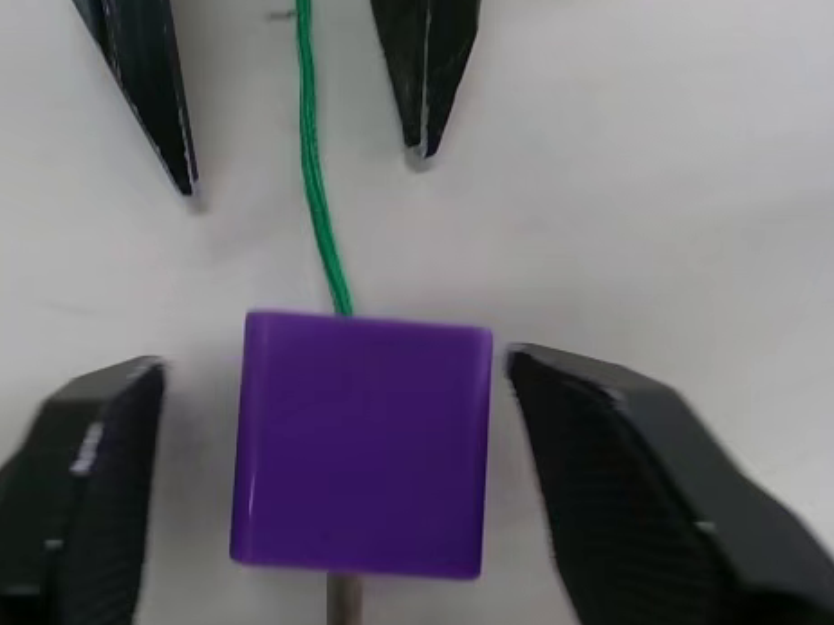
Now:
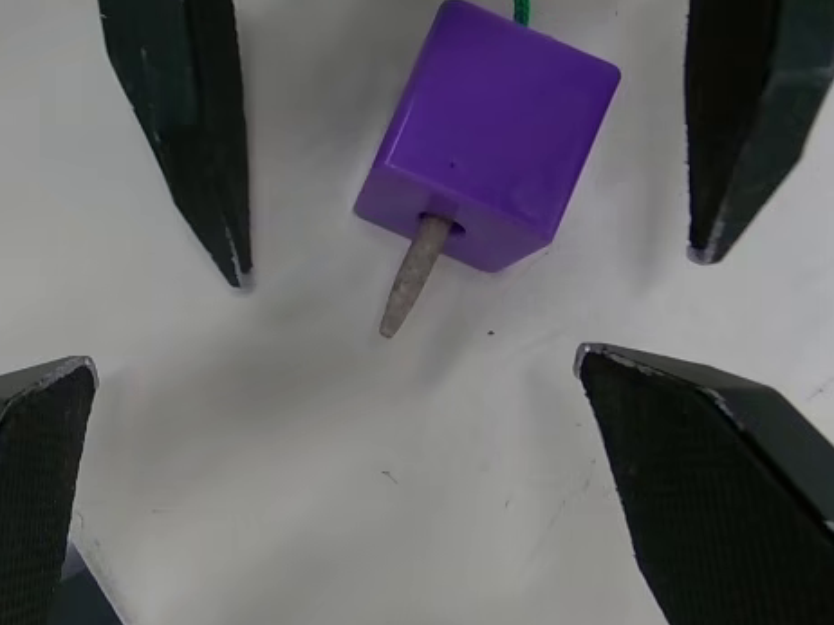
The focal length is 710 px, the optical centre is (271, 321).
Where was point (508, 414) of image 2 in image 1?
out of view
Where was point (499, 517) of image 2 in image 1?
out of view
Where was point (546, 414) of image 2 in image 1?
out of view
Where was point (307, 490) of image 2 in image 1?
out of view
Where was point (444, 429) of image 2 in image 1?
out of view
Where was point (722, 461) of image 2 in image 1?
on the gripper
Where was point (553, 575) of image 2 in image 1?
out of view
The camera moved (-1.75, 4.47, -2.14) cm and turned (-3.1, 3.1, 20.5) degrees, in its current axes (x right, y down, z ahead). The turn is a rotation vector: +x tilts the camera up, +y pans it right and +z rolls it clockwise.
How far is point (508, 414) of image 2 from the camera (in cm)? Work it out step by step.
Match in image 1: out of view, so can't triangulate
Estimated depth ≈ 12.5 cm
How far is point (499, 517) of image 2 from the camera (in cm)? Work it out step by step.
Match in image 1: out of view, so can't triangulate
Estimated depth ≈ 12.3 cm
